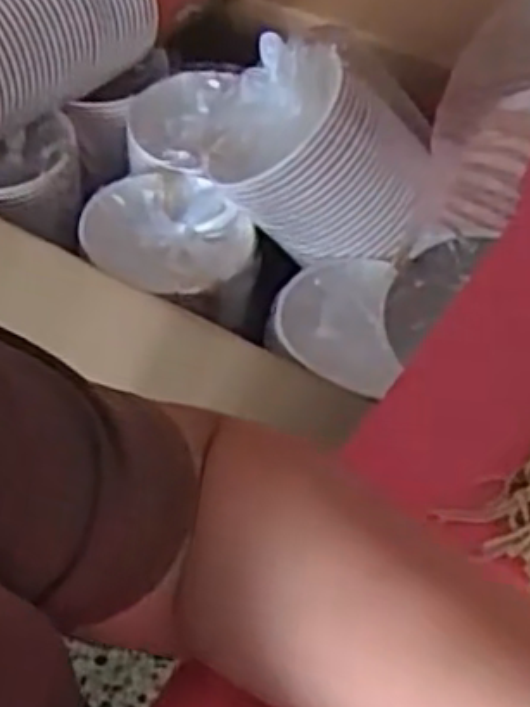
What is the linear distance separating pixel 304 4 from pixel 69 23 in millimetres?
342

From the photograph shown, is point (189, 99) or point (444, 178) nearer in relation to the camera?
point (444, 178)

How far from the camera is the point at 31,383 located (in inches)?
12.80

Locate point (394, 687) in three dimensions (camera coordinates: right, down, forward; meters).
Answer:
(0.035, 0.090, 0.296)

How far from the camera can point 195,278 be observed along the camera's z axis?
3.193 feet

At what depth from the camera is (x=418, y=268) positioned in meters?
0.820

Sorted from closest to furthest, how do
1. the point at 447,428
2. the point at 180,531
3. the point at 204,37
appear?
the point at 180,531, the point at 447,428, the point at 204,37

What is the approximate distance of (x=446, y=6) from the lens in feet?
4.064

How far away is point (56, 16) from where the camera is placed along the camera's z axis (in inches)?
40.62

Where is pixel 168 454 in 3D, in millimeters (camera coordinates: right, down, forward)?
(-34, 35, 372)

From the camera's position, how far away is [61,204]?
3.517ft

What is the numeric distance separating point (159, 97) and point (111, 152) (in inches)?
3.45

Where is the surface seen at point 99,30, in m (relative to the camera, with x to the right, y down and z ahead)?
(-0.166, -0.324, 1.045)

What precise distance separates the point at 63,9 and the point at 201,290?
327mm

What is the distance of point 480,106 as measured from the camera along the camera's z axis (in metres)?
1.003

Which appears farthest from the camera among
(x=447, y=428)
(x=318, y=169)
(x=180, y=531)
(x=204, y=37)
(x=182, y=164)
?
(x=204, y=37)

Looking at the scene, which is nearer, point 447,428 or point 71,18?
point 447,428

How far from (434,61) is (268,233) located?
0.371 meters

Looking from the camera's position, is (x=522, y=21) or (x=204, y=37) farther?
(x=204, y=37)

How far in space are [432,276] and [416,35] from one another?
20.85 inches

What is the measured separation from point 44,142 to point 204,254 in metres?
0.220

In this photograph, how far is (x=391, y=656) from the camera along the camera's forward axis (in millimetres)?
296

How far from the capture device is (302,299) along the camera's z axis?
3.157ft
